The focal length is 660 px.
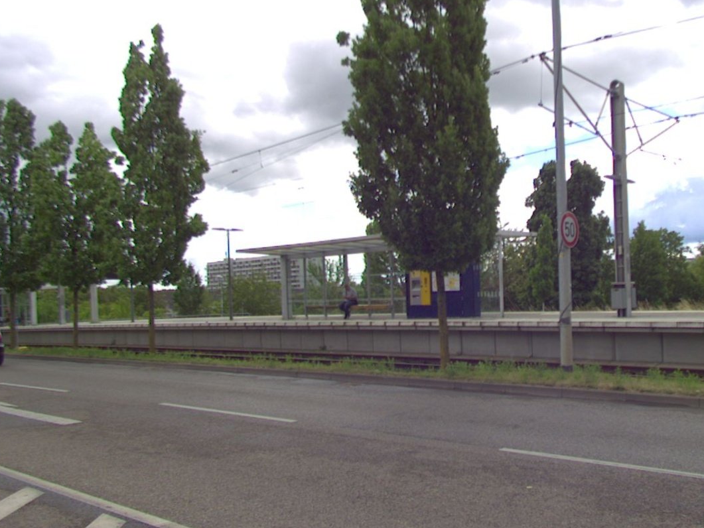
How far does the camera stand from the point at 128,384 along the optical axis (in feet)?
47.8

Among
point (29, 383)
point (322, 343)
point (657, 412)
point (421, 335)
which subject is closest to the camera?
point (657, 412)

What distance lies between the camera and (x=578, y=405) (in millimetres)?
8760

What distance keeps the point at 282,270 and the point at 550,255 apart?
50.5ft

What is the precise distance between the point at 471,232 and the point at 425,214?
1096 millimetres

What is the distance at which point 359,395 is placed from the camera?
1102 cm

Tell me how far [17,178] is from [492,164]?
23112 mm

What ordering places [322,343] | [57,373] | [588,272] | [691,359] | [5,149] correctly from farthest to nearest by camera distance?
[588,272], [5,149], [322,343], [57,373], [691,359]

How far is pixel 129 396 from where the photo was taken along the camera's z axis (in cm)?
1213

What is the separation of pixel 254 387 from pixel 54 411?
3.45 meters

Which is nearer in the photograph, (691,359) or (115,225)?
(691,359)

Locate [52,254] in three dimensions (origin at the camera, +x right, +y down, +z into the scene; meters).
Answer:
(-10.33, -0.29, 24.79)

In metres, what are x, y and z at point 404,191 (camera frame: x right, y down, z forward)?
(1.17, -1.52, 14.38)

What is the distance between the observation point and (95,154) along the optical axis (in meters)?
25.2

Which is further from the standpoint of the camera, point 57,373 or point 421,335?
point 421,335

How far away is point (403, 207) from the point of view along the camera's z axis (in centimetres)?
1228

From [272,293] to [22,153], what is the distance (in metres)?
25.8

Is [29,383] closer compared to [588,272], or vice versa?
[29,383]

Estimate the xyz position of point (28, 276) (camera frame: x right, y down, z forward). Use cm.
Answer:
(-1237, 54, 2752)

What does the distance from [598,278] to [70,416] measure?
3835 centimetres

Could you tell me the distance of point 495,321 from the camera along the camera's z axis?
64.3ft

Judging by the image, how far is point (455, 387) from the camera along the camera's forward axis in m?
10.9

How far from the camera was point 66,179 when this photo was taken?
24903mm
